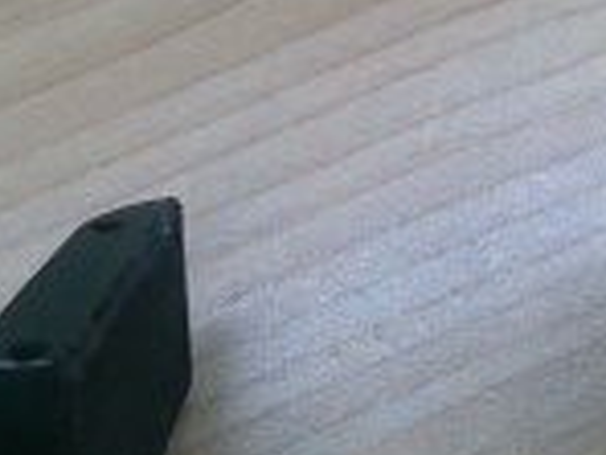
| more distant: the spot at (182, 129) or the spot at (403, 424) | The spot at (182, 129). |
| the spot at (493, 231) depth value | 11.6 cm. |
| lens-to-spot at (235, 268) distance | 11.5 cm. |
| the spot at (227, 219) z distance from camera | 11.9 cm. |
